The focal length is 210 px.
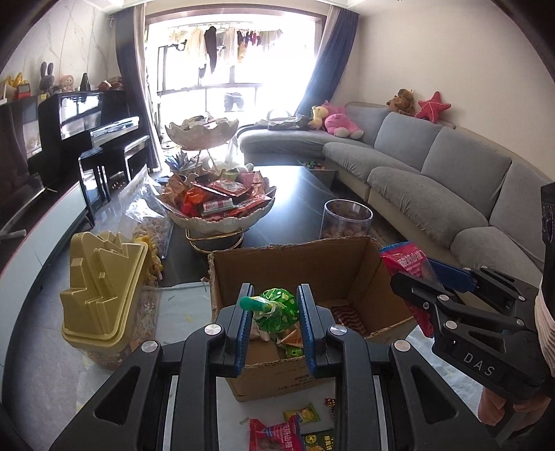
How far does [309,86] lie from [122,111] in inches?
89.60

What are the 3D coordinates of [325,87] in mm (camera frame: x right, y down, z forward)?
(645, -1895, 2185)

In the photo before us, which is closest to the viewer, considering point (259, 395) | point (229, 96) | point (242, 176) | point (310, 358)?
point (310, 358)

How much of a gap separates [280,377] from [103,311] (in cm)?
21.6

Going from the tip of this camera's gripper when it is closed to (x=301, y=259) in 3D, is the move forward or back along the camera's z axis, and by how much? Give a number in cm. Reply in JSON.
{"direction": "forward", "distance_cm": 15.3}

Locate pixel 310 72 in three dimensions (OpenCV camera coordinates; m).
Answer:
(0.453, -2.070, 2.098)

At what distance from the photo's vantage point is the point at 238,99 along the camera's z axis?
3.375m

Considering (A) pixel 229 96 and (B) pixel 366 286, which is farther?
(A) pixel 229 96

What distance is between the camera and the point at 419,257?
14.0 cm

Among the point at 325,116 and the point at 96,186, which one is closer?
the point at 96,186

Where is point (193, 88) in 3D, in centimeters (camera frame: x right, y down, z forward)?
(-147.7, -266.8, 298.4)

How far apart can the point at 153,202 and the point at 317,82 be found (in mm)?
2600

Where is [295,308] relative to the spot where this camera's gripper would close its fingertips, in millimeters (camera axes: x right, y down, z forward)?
(11, 3, -24)

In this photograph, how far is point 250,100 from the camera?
3.408 m

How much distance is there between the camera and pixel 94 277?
19.7 centimetres

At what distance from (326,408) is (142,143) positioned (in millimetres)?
2440

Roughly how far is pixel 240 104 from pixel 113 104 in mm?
2474

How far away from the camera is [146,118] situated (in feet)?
5.975

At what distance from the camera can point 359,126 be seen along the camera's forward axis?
2019 millimetres

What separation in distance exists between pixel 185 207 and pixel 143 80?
7.967ft

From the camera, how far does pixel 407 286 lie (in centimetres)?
12.4

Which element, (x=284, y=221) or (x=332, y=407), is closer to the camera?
(x=332, y=407)

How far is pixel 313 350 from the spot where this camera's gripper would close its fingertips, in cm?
6.3

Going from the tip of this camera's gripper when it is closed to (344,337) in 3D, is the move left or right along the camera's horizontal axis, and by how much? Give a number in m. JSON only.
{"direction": "right", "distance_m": 0.026}

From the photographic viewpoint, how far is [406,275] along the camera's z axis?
0.411 feet

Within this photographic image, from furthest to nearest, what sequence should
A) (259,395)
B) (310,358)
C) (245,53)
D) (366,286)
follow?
(245,53) → (366,286) → (259,395) → (310,358)

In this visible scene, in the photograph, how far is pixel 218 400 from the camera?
0.219 m
